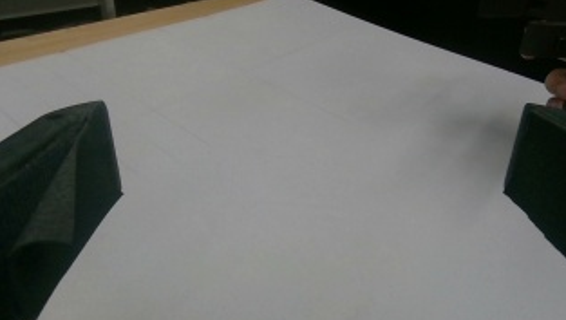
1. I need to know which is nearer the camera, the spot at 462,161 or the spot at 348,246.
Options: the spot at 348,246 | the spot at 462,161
the spot at 348,246
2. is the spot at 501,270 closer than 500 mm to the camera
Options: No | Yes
Yes
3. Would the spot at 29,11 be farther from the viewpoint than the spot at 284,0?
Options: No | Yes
Yes
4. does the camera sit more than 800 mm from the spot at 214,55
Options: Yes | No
No
